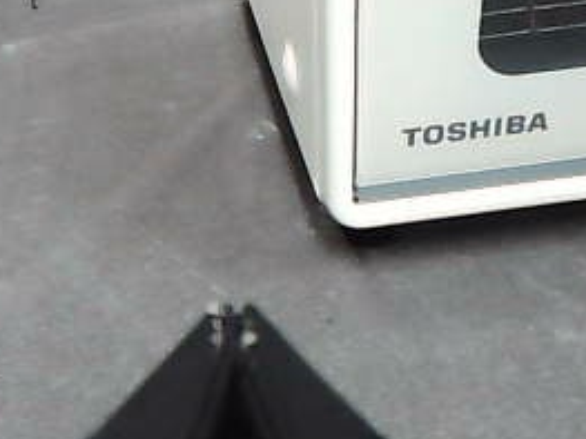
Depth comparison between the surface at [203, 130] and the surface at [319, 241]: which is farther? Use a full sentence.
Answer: Out of the surface at [203, 130] and the surface at [319, 241], the one further from the camera is the surface at [203, 130].
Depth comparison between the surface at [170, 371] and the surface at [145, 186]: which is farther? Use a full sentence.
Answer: Out of the surface at [170, 371] and the surface at [145, 186], the one further from the camera is the surface at [145, 186].
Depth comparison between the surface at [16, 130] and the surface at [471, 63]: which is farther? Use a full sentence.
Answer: Out of the surface at [16, 130] and the surface at [471, 63], the one further from the camera is the surface at [16, 130].
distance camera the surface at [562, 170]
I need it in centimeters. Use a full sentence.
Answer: The distance from the camera to the surface at [562, 170] is 27.4 centimeters.
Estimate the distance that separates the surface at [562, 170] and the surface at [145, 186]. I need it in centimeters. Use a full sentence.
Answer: The distance of the surface at [562, 170] from the surface at [145, 186] is about 13.2 centimeters.
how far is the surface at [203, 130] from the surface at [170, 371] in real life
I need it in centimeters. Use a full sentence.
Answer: The actual distance between the surface at [170, 371] and the surface at [203, 130] is close to 25.0 centimeters.
